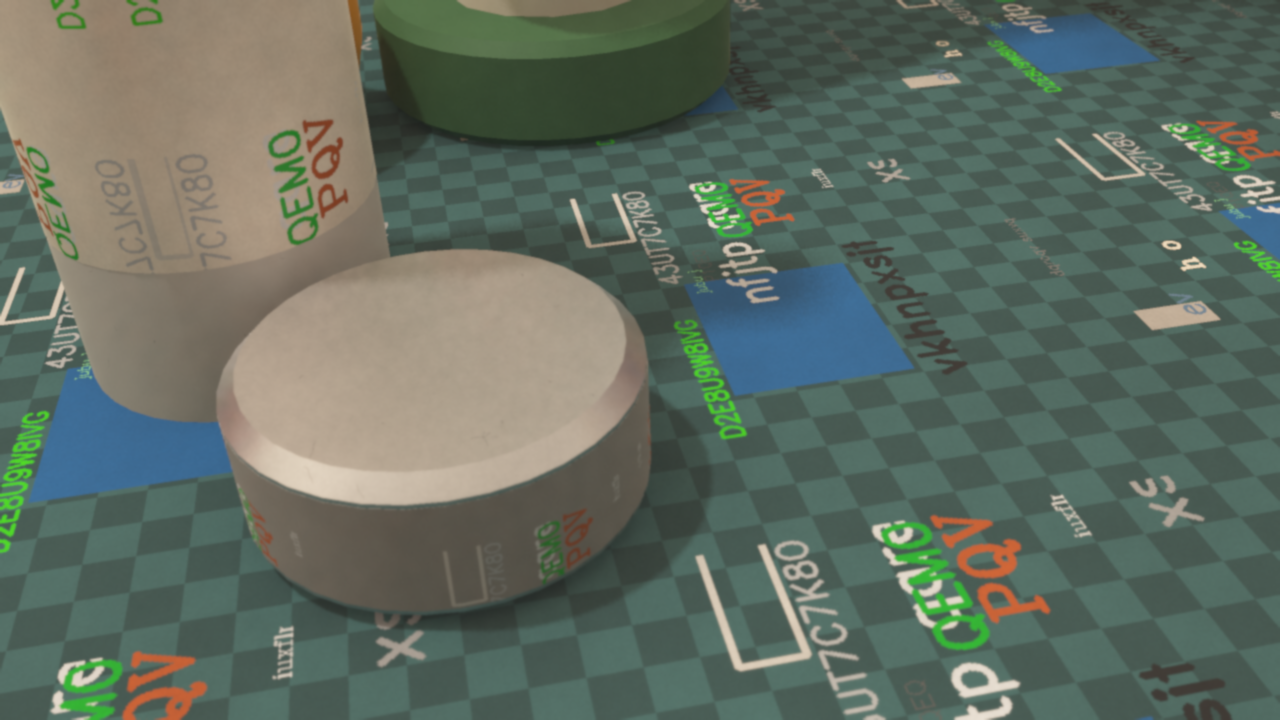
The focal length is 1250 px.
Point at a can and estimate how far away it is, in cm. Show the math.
Position in the image: (438, 430)
Edge pixels: (234, 476), (648, 386)
Apparent size = √((648 − 234)² + (476 − 386)²) = 424 px
Real size ≈ 7.9 cm
Depth = focal length × real size / apparent size = 1250 × 7.9 / 424 = 23.3 cm
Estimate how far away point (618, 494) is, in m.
0.24
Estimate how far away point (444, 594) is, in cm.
22.7
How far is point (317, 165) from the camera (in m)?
0.27
